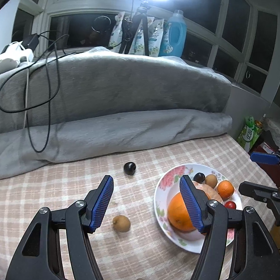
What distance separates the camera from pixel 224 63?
122.0 centimetres

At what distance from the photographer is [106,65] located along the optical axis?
8.58 inches

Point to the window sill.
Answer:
[97,52]

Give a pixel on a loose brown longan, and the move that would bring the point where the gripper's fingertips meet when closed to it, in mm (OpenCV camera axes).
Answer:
[121,223], offset (-34, 81, 30)

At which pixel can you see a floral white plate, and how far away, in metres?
(164, 213), 0.176 metres

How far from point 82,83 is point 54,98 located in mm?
64

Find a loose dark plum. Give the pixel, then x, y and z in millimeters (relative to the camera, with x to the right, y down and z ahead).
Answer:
(129, 168), at (-20, 54, 249)

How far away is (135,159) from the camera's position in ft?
0.95

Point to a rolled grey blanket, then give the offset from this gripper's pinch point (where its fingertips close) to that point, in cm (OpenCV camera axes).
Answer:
(106, 134), offset (-7.5, -5.0, 13.4)

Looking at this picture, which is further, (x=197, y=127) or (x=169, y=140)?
(x=197, y=127)

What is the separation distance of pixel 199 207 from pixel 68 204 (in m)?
0.21

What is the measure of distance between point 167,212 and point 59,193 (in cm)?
19.1

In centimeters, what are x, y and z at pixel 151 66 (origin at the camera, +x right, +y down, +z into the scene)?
(2.4, -15.8, 25.2)

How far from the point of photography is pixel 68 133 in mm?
235

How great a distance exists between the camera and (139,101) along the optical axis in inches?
11.75

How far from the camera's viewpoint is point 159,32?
0.50 meters

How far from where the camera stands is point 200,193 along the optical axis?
0.09 metres

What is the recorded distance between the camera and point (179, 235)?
14.9 centimetres

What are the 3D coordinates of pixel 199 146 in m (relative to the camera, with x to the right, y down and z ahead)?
(0.176, 0.018, 0.359)

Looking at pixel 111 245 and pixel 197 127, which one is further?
pixel 197 127

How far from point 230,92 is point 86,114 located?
47.8cm

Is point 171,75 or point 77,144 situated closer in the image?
point 77,144
